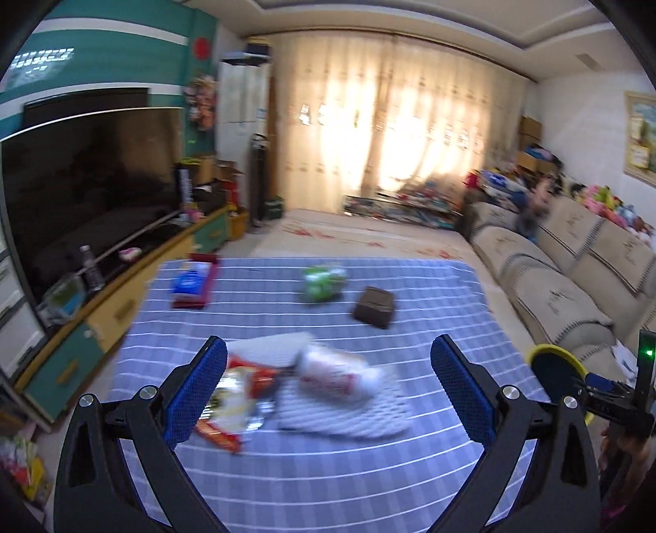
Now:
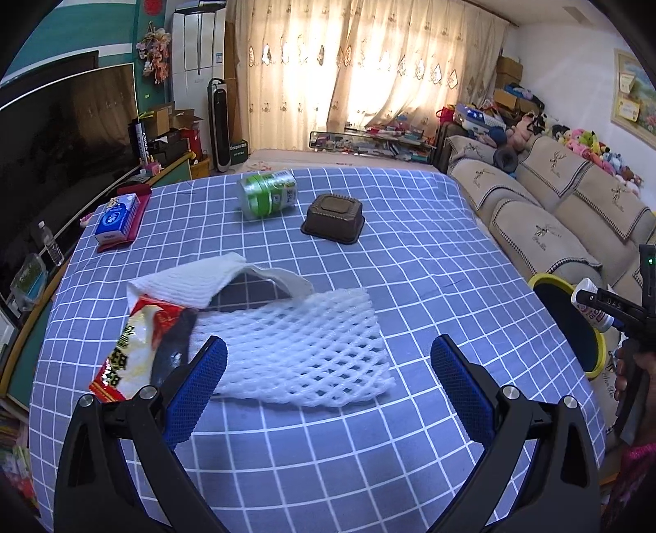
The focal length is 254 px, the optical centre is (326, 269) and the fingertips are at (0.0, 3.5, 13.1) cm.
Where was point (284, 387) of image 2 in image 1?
[339, 425]
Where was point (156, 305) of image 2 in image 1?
[249, 367]
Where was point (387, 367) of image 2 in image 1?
[409, 416]
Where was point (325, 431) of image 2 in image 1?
[365, 455]
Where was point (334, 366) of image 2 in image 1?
[372, 413]
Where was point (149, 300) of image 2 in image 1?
[242, 363]
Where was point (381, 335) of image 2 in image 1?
[406, 395]
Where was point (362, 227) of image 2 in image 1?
[394, 315]
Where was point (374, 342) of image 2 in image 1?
[400, 399]
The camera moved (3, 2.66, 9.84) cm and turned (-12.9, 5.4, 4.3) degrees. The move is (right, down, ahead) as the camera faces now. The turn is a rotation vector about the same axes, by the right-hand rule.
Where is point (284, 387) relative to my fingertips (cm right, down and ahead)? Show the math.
Match in image 1: (339, 425)
Lens distortion: too large to triangulate
Depth ≈ 15.4 cm
Right of the camera ≈ -2.8 cm
Down from the camera ≈ 7.8 cm
Offset = (right, down, depth) − fingertips = (-2.8, 7.8, 15.4) − (0.0, 3.5, 13.1) = (-2.8, 4.3, 2.3) cm
Would the fingertips close on that exact spot? no
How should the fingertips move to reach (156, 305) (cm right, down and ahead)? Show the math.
Match in image 1: (249, 367)
Lens distortion: too large to triangulate
Depth ≈ 16.9 cm
Right of the camera ≈ -13.7 cm
Down from the camera ≈ 2.8 cm
Offset = (right, down, depth) − fingertips = (-13.7, 2.8, 16.9) − (0.0, 3.5, 13.1) = (-13.7, -0.7, 3.8) cm
Would the fingertips close on that exact spot? no
